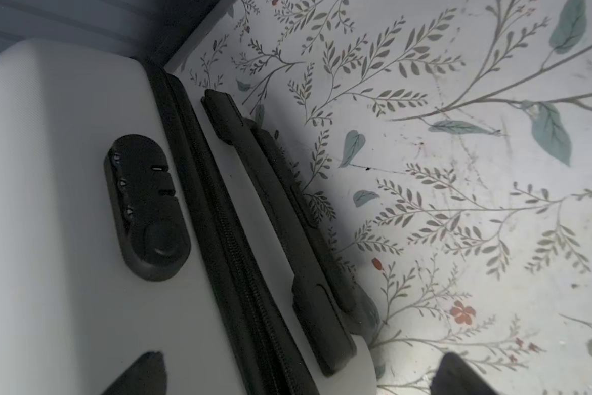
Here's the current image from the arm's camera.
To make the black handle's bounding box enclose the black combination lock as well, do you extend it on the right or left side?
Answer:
left
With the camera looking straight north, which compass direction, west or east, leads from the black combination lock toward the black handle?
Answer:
east
